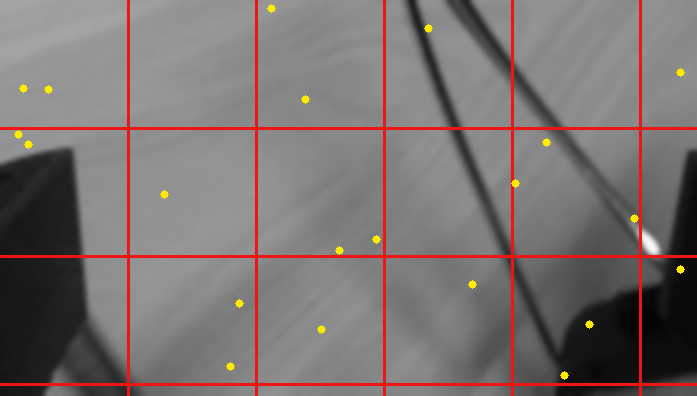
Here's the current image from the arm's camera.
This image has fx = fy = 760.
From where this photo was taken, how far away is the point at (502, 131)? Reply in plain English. Measured from the camera, the point at (502, 131) is 245 millimeters away.
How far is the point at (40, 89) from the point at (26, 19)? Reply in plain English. The distance separating the point at (40, 89) and the point at (26, 19) is roughly 18 millimeters.
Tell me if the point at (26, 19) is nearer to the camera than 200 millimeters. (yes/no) yes
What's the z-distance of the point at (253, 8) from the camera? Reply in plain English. The depth of the point at (253, 8) is 206 millimeters.
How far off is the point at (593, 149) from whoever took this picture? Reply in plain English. Relative to the camera, the point at (593, 149) sits at a depth of 271 millimeters.
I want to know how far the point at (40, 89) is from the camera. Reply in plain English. The estimated depth of the point at (40, 89) from the camera is 158 millimeters.
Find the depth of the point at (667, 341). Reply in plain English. The camera is separated from the point at (667, 341) by 156 millimeters.
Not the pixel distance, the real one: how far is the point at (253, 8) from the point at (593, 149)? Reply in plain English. The vector from the point at (253, 8) to the point at (593, 149) has a length of 134 millimeters.
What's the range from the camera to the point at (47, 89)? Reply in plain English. The estimated depth of the point at (47, 89) from the camera is 158 millimeters.
